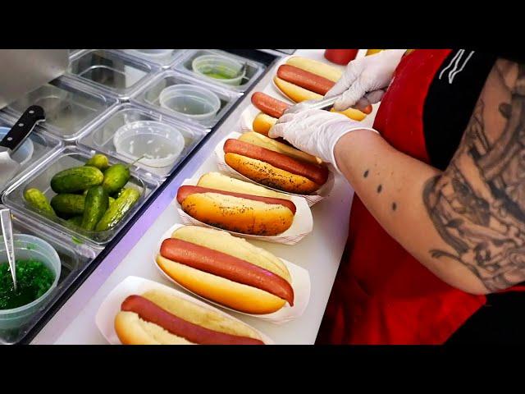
Which lies at a shorter distance from the camera: the pickle at [76, 179] or the hot dog bun at [175, 322]? the hot dog bun
How much jaw opening does the hot dog bun at [175, 322] require in cm? Roughly is fine. 5 cm
Is the breadth of the pickle at [76, 179] smaller than 8 cm? Return a boolean. true
Could you estimate how far the metal tongs at [312, 105] is from the camera in cm? Roughly is fine. 99 cm
Determine the length of the pickle at [76, 179]. (Unit: cm) Roughly is fine. 7 cm
